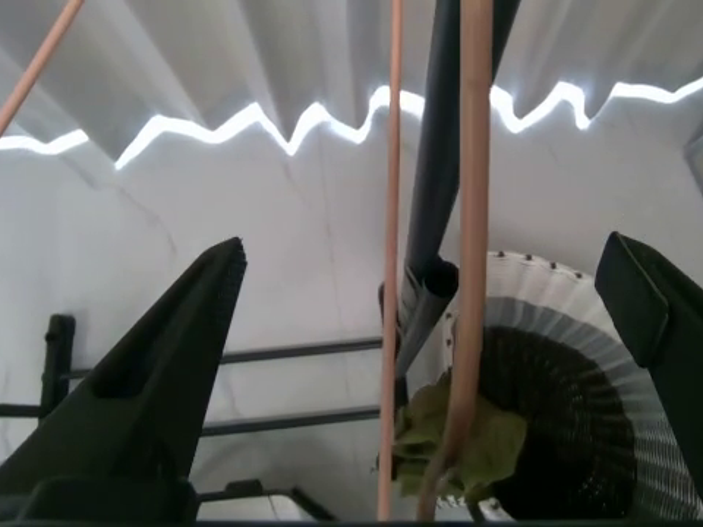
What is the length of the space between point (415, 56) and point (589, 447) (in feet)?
2.86

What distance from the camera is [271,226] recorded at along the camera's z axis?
3.808 feet

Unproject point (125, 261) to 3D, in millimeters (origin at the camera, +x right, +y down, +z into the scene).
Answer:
(-528, -5, 1156)

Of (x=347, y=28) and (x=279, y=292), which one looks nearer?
(x=347, y=28)

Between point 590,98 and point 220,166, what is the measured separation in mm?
947

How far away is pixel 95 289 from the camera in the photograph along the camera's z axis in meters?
1.14

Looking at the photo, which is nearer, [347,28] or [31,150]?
[347,28]

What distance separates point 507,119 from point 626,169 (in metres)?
0.32

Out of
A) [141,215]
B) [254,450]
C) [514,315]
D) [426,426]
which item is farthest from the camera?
[141,215]

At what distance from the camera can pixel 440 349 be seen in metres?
0.60

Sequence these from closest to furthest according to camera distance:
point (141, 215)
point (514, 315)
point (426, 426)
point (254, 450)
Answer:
point (426, 426) < point (514, 315) < point (254, 450) < point (141, 215)

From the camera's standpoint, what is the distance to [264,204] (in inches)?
46.28

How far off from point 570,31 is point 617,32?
0.11 m

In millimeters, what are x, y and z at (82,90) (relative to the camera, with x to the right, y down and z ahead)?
(-557, -362, 1028)

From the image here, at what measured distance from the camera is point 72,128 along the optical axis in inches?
45.73

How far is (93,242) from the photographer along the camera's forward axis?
3.852 feet

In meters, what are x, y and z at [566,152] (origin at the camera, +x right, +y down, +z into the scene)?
(0.544, -0.280, 1.168)

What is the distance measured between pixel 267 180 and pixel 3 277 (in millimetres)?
648

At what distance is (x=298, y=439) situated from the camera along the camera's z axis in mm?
995

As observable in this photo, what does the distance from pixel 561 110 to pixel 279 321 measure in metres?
0.89

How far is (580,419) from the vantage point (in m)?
0.89

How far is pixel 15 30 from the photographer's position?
2.853ft

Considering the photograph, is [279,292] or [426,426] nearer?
[426,426]
